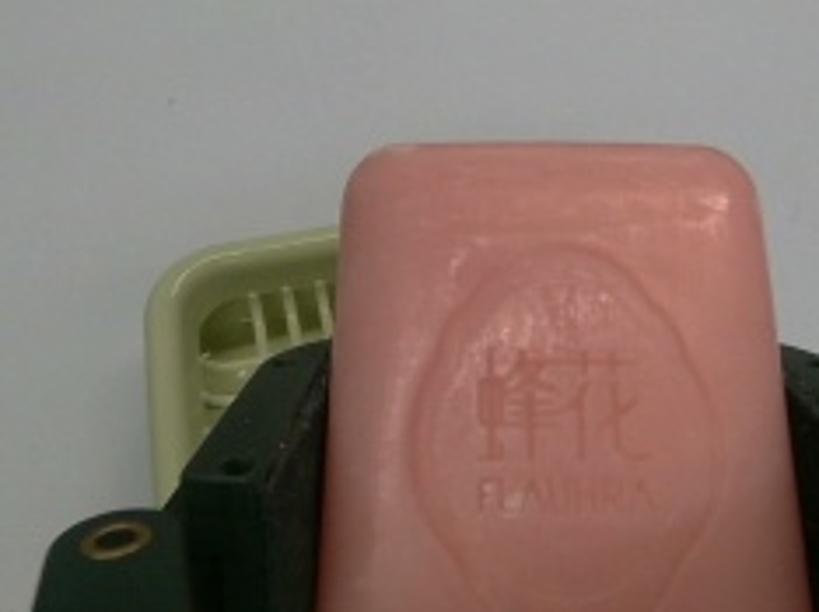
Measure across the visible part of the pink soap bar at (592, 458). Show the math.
Physical size: about 4.8 cm
Edge pixels: (330, 458), (789, 458)
Size in pixels = 789 - 330 = 459 px
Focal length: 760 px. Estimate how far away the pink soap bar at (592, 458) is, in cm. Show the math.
Depth = focal length * physical size / size in pixels = 760 * 4.8 / 459 = 7.9 cm
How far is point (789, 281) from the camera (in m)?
0.236
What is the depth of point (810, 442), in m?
0.081
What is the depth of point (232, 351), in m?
0.199
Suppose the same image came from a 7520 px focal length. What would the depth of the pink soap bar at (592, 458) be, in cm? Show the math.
Depth = focal length * physical size / size in pixels = 7520 * 4.8 / 459 = 78.6 cm
